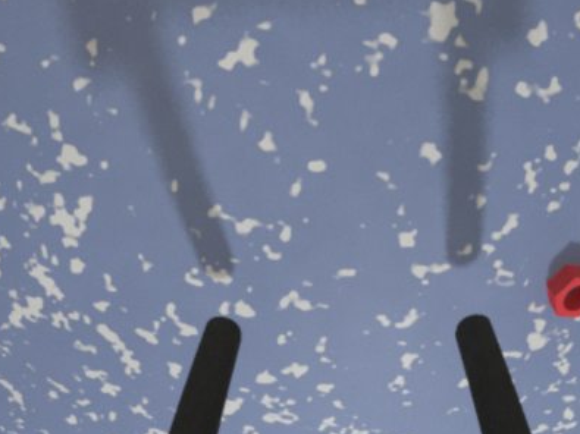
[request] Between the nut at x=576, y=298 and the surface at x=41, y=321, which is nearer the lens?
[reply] The nut at x=576, y=298
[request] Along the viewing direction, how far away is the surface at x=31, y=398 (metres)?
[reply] 0.190 metres
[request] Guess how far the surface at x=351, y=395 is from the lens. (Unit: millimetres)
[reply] 168 millimetres
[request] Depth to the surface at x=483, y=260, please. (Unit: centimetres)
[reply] 13.7 centimetres
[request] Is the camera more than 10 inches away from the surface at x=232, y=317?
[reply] No
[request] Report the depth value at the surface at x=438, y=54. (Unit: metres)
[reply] 0.110 metres
